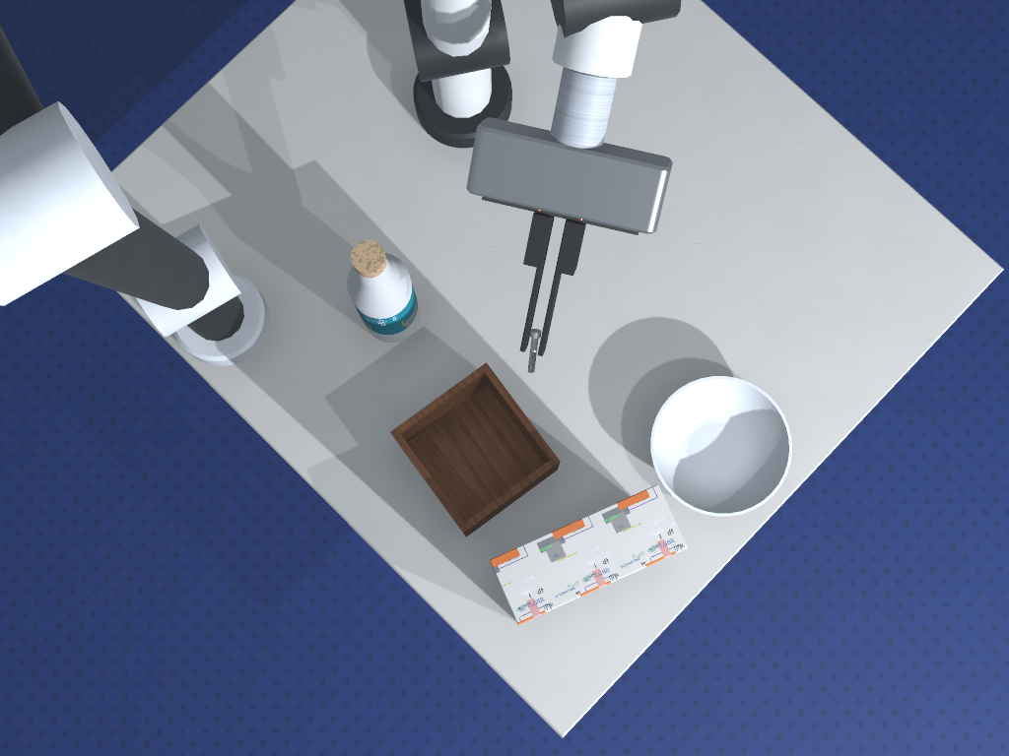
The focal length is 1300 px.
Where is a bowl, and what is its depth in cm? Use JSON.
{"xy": [721, 446], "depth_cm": 133.2}
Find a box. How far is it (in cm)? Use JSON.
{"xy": [587, 554], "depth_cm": 112.2}
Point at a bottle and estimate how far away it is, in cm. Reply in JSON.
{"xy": [382, 292], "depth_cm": 119.2}
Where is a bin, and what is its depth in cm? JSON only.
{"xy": [476, 449], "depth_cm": 133.4}
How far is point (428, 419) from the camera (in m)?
1.295
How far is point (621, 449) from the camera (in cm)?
133.6
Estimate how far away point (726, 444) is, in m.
1.332
